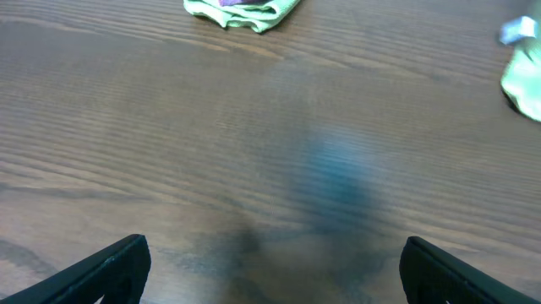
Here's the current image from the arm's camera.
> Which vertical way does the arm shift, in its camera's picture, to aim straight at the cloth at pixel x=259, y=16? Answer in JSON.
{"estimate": "up"}
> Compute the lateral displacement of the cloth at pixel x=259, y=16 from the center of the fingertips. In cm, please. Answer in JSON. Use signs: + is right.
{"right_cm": -1.4}
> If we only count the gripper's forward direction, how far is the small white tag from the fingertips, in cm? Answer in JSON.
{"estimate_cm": 31.0}
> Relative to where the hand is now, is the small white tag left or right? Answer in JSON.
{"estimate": "right"}
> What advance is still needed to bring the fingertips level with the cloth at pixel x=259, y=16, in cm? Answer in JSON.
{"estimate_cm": 26.6}
